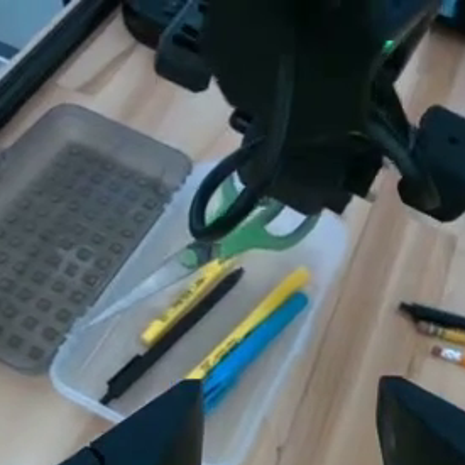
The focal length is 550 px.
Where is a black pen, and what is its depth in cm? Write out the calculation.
Pixel: (141, 364)
Opposite edges: (101, 400), (243, 269)
Size in pixels = sqrt((243 - 101)^2 + (400 - 269)^2) = 193 px
Real size ≈ 14.4 cm
Depth = focal length * real size / size in pixels = 550 * 14.4 / 193 = 41.0 cm
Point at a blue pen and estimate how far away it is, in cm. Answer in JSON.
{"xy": [227, 372], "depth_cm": 37.9}
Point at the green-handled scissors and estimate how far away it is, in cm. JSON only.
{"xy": [249, 237], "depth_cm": 32.9}
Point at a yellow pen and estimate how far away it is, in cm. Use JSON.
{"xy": [295, 281], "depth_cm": 42.2}
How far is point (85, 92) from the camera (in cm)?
51.2
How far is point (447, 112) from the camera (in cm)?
29.9
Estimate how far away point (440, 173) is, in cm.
27.8
